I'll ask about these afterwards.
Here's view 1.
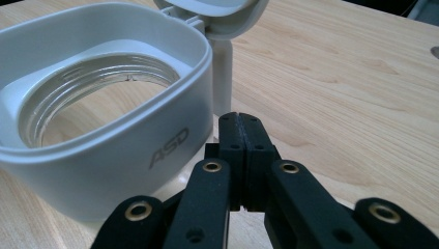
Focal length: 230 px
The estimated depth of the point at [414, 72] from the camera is 10 inches.
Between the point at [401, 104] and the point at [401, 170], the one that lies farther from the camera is the point at [401, 104].
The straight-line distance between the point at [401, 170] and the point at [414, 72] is 6 inches.
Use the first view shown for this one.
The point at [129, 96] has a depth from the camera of 9 inches.
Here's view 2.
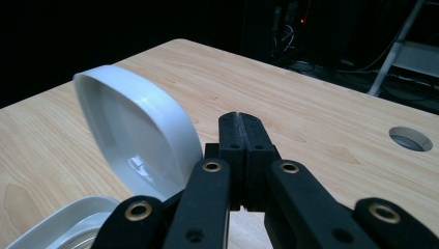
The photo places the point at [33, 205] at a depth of 10 inches.
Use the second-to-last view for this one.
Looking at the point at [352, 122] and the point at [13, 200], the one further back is the point at [352, 122].
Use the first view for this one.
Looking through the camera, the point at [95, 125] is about 8 inches away.
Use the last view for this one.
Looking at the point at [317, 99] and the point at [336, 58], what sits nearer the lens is the point at [317, 99].
